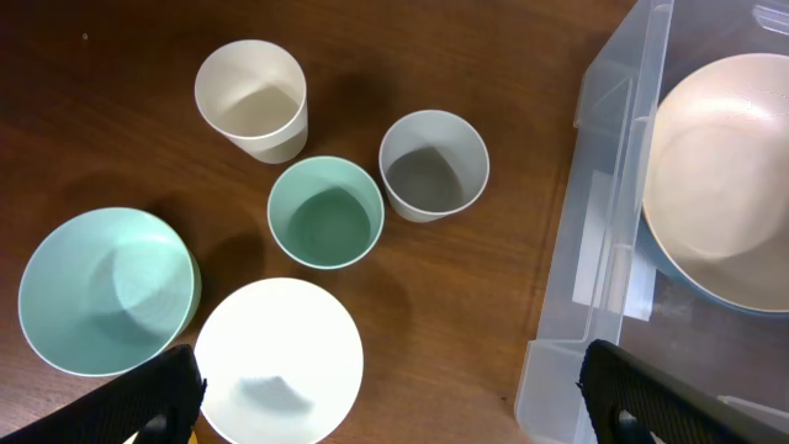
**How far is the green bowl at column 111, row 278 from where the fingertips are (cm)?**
33.1 centimeters

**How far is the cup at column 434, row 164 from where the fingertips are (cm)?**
27.4 centimeters

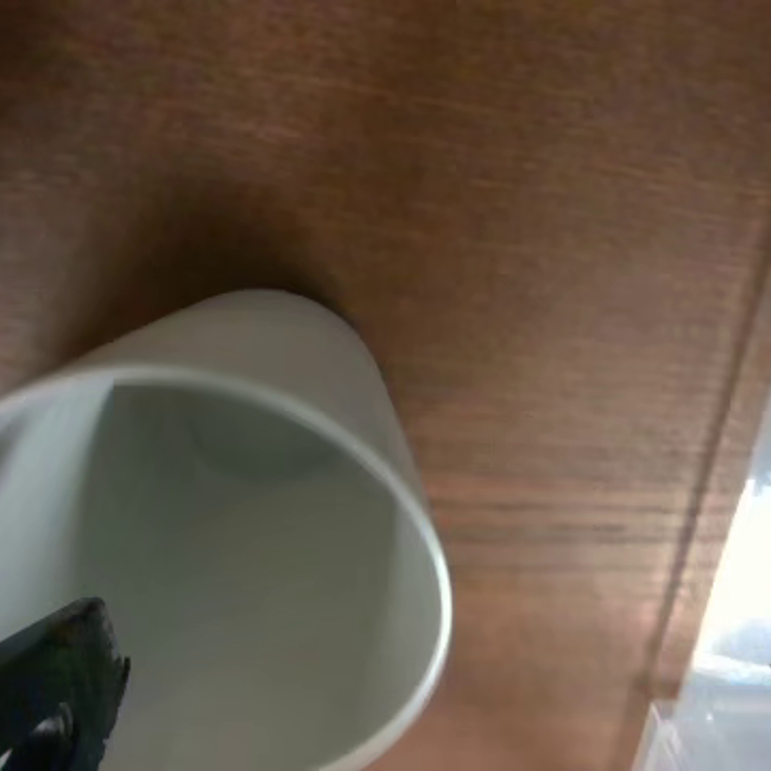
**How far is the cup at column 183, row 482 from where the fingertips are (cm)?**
10.2 centimeters

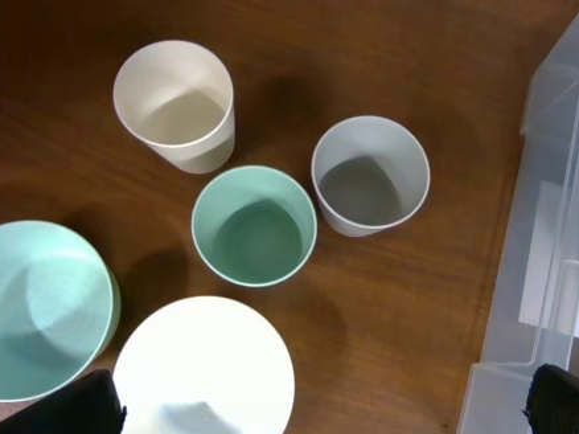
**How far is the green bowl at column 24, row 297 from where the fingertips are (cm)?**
33.1 centimeters

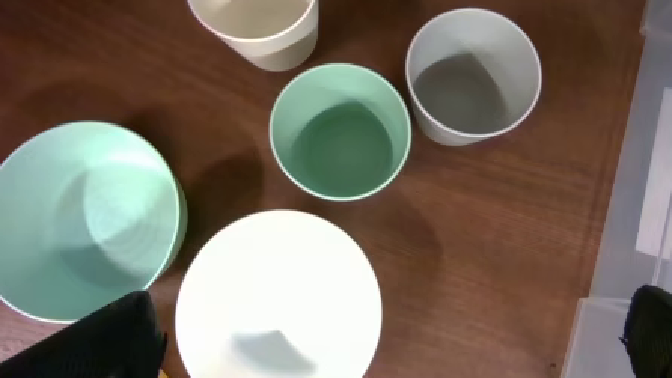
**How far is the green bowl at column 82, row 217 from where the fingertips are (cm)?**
32.4 centimeters

